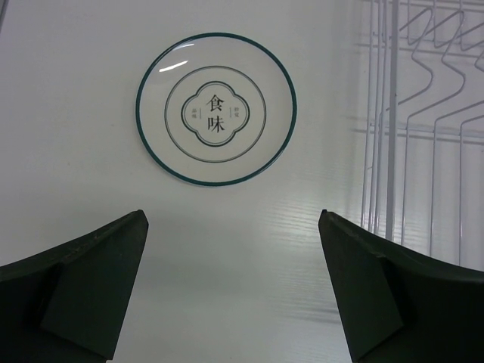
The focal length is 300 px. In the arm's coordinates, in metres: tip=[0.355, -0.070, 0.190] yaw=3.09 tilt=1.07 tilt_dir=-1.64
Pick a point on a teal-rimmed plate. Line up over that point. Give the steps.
Teal-rimmed plate: at (215, 100)
Where the gripper would land: (233, 231)
Offset right in the image ≈ -0.021 m
Offset up in the image ≈ 0.154 m
Image right, in the arm's axes = (cos(yaw), sin(yaw)) = (cos(3.09), sin(3.09)) = (-0.999, 0.052)
Image up, in the arm's axes = (-sin(yaw), cos(yaw)) = (-0.052, -0.999)
Move = offset right × image right + offset up × image up = -0.021 × (-0.999, 0.052) + 0.154 × (-0.052, -0.999) = (0.013, -0.155) m
New position = tip + move = (0.355, -0.070) + (0.013, -0.155) = (0.368, -0.225) m
Distance to move = √(0.013² + (-0.155)²) = 0.156 m
Lined up before the move (within 0.02 m)? 0.156 ≥ 0.02, so no
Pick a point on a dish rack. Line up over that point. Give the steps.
Dish rack: at (422, 202)
Where the gripper would land: (233, 231)
Offset right in the image ≈ 0.215 m
Offset up in the image ≈ 0.031 m
Image right, in the arm's axes = (cos(yaw), sin(yaw)) = (cos(3.09), sin(3.09)) = (-0.999, 0.052)
Image up, in the arm's axes = (-sin(yaw), cos(yaw)) = (-0.052, -0.999)
Move = offset right × image right + offset up × image up = 0.215 × (-0.999, 0.052) + 0.031 × (-0.052, -0.999) = (-0.216, -0.020) m
New position = tip + move = (0.355, -0.070) + (-0.216, -0.020) = (0.139, -0.090) m
Distance to move = √((-0.216)² + (-0.020)²) = 0.217 m
Lined up before the move (within 0.02 m)? 0.217 ≥ 0.02, so no
